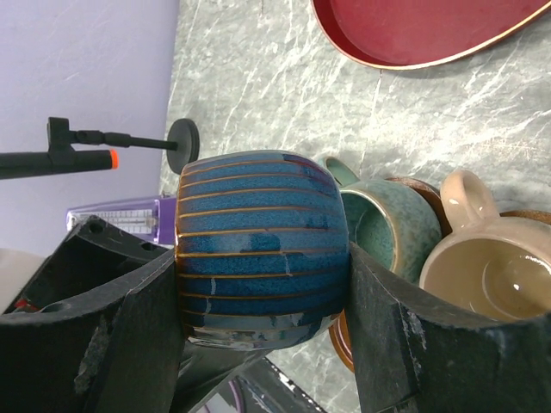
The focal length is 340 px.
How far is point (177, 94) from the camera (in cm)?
68.4
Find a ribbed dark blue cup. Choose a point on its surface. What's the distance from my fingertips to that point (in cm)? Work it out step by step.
Where the fingertips would meet: pixel (269, 246), depth: about 14.9 cm
Ribbed dark blue cup: pixel (259, 233), depth: about 10.9 cm
Ahead = object depth - fingertip depth = 10.9 - 14.9 = -4.0 cm
Right of the fingertips: about -0.2 cm
Down from the fingertips: about -0.9 cm
Straight-line distance = sqrt(ahead^2 + right^2 + down^2) = sqrt((-4.0)^2 + (-0.2)^2 + (-0.9)^2) = 4.1 cm
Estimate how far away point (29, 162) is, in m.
0.470
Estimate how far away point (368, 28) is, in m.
0.359
